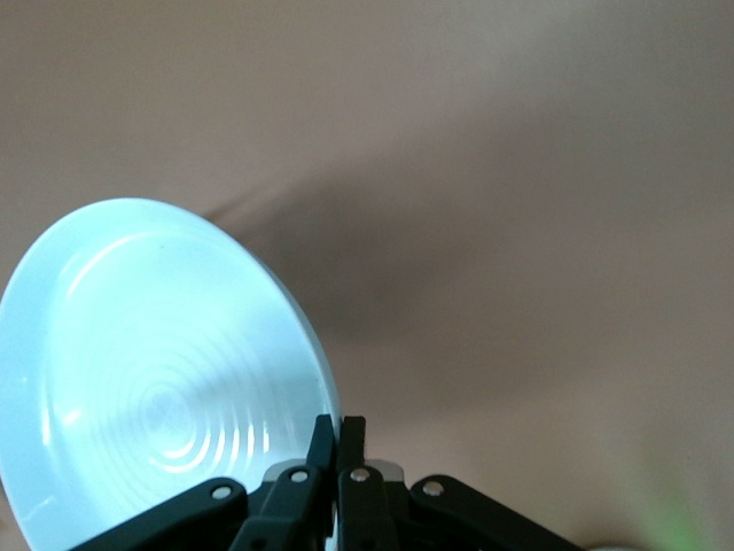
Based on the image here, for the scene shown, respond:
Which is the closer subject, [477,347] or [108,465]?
[108,465]

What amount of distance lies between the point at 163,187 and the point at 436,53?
330 mm

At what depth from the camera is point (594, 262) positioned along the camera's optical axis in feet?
1.378

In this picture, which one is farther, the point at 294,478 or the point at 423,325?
the point at 423,325

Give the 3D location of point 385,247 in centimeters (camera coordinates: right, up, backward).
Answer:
(1.7, 3.1, -46.6)

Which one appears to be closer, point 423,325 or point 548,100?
point 548,100

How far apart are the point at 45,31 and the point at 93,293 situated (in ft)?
1.460

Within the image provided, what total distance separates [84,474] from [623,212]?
1.421 ft

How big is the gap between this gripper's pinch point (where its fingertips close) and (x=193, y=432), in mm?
63

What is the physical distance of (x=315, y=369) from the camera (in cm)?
15.1

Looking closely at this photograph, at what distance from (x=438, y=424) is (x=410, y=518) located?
1.501 feet

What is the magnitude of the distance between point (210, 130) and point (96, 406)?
1.133 ft

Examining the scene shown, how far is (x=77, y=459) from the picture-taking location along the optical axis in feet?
0.640

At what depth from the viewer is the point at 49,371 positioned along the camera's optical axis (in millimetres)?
194

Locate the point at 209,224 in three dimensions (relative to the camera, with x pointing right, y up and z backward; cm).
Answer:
(-5.8, 1.9, -16.0)

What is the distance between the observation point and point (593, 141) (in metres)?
0.379

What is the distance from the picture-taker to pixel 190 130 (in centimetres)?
46.7

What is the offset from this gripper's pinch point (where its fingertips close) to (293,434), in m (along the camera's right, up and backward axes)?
(-0.018, 0.001, -0.002)

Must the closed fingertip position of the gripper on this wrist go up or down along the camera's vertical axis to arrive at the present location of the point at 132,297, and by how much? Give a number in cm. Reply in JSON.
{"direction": "up", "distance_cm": 5.1}

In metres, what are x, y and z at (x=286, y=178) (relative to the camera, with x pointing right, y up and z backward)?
(-0.087, 0.103, -0.462)

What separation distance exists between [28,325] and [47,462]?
0.062 metres

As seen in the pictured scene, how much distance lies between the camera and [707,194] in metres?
0.375

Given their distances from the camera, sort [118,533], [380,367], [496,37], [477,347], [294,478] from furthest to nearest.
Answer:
[380,367], [477,347], [496,37], [294,478], [118,533]

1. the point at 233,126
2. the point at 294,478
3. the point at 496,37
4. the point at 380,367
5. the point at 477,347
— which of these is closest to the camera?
the point at 294,478

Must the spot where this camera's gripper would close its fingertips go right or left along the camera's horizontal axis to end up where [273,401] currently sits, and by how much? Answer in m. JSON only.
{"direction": "left", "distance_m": 0.026}

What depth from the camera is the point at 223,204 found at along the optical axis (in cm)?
49.3

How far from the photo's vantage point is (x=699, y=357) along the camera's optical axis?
43.2 centimetres
